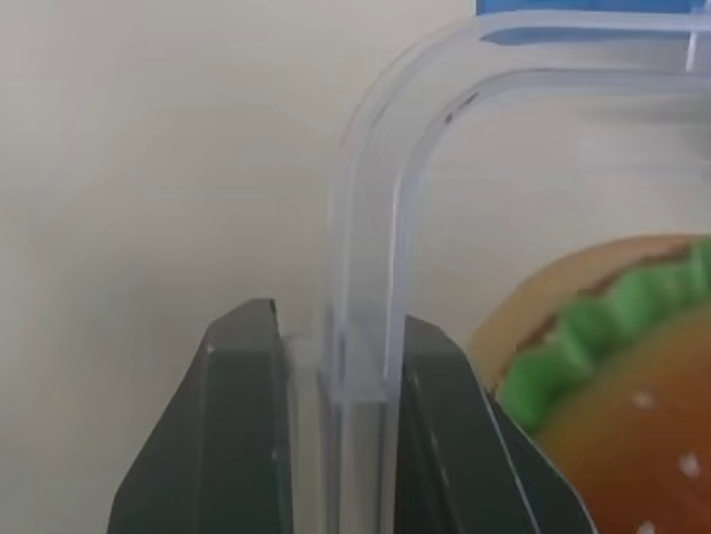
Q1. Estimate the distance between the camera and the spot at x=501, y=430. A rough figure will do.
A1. Around 72 mm

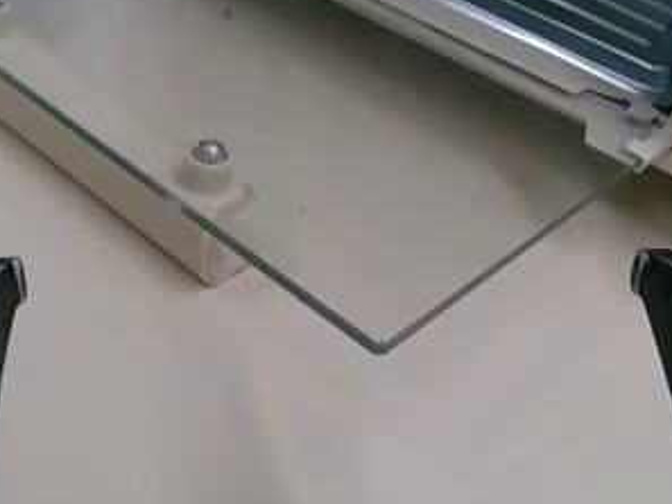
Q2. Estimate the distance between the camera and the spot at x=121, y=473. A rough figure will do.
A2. Around 190 mm

